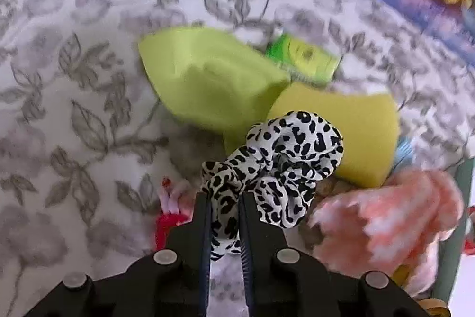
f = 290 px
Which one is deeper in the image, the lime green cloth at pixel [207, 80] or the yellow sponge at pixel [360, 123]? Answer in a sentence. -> Measured from the camera, the farther of the yellow sponge at pixel [360, 123] and the lime green cloth at pixel [207, 80] is the lime green cloth.
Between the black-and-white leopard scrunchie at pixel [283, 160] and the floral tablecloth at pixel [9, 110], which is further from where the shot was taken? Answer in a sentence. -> Checking the floral tablecloth at pixel [9, 110] against the black-and-white leopard scrunchie at pixel [283, 160], the farther from the camera turns out to be the floral tablecloth.
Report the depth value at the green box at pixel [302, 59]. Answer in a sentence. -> From the lens, the green box at pixel [302, 59] is about 257mm away.
